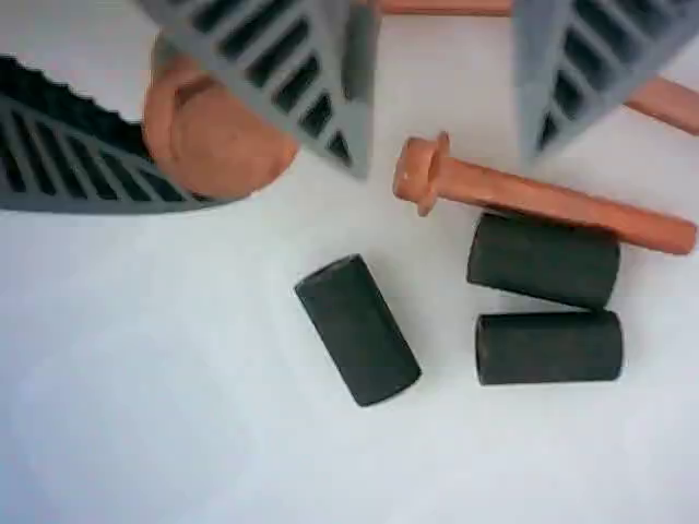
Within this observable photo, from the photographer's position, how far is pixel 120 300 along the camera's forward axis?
252mm

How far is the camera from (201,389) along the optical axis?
0.248 m

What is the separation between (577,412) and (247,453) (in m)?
0.162

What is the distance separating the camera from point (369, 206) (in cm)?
25.3

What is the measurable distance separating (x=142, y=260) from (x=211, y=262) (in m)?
0.035

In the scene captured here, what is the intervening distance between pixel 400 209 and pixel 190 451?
0.159 m

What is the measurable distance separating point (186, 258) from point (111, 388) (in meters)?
0.074

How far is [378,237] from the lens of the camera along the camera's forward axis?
0.824 ft

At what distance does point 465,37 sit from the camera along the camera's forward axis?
25.7cm

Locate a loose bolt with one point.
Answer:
(535, 202)

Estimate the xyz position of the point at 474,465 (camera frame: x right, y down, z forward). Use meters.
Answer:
(0.066, 0.102, 0.242)

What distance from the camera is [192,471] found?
0.805ft

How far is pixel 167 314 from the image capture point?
0.251 meters

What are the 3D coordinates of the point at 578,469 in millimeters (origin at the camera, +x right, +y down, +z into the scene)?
(116, 104, 241)

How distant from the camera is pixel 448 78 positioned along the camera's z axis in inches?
10.11
